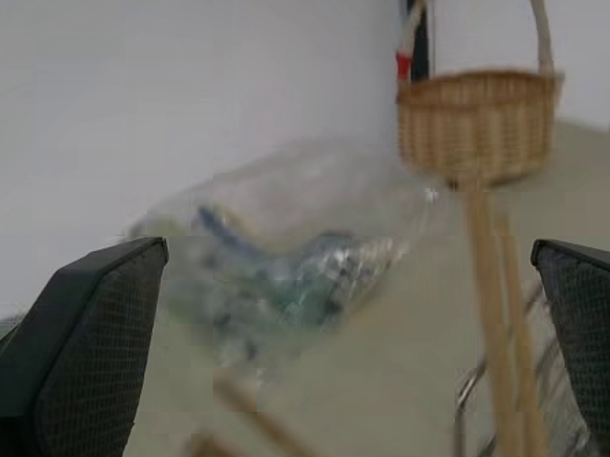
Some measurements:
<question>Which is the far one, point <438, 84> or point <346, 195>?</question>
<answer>point <438, 84></answer>
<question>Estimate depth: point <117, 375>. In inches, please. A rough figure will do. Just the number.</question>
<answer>3</answer>
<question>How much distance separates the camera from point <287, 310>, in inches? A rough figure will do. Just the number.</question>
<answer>17</answer>
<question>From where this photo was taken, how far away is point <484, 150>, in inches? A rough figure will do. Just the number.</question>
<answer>24</answer>
